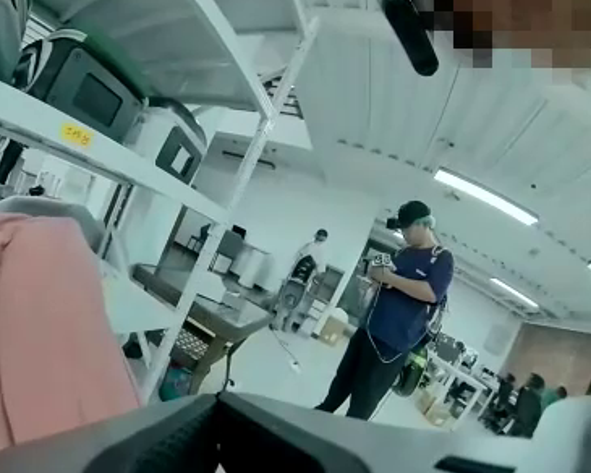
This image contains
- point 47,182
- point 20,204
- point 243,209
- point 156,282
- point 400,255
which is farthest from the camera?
point 243,209

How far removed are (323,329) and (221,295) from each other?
366.4cm

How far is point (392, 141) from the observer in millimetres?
3098

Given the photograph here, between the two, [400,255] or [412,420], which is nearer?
[400,255]

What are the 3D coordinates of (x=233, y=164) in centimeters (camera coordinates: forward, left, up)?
(480.4, 117.6, 148.2)

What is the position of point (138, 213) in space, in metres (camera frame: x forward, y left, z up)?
(0.992, 0.724, 0.131)

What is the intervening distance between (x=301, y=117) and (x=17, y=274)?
413.0 centimetres

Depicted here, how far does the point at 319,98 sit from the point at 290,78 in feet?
6.628

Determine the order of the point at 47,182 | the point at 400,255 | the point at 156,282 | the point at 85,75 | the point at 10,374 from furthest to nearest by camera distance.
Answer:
1. the point at 47,182
2. the point at 400,255
3. the point at 156,282
4. the point at 85,75
5. the point at 10,374

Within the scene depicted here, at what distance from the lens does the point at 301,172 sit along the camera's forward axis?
469.9cm

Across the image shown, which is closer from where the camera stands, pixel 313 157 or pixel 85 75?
pixel 85 75

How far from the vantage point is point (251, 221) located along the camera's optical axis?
15.286 feet

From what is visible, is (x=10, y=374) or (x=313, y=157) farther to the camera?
(x=313, y=157)

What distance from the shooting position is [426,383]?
391.3 centimetres

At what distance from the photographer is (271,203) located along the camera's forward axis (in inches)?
183.88

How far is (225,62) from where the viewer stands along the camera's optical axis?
0.660 m

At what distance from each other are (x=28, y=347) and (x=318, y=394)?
2461 mm

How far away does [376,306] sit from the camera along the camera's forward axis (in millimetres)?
1506

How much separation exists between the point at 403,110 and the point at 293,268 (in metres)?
2.820

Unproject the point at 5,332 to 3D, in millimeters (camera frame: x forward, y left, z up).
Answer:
(147, 349, -115)

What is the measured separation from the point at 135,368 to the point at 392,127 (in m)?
3.364

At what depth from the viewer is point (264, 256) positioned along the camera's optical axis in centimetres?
435.5

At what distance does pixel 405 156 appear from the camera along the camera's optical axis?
128.91 inches
